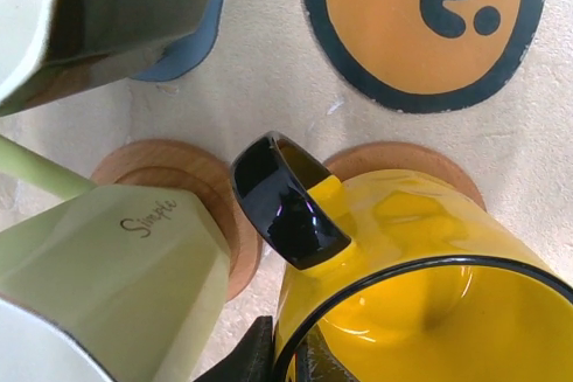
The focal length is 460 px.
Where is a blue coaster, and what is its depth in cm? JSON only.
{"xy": [188, 49], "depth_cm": 18.5}
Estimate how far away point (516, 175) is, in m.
0.193
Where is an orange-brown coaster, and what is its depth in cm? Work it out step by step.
Pixel: (399, 158)
Opposite edges: (335, 153), (474, 182)
Size in the image = √((474 − 335)² + (182 − 153)²) = 142 px
Actual size ≈ 6.1 cm
Depth = focal length × actual size ÷ size in the image = 460 × 6.1 ÷ 142 = 19.8 cm
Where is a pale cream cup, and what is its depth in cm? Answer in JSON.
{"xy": [85, 273], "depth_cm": 12.3}
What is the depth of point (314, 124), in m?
0.195
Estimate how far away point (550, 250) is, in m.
0.207
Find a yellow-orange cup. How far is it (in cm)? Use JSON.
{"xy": [447, 319], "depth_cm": 19.0}
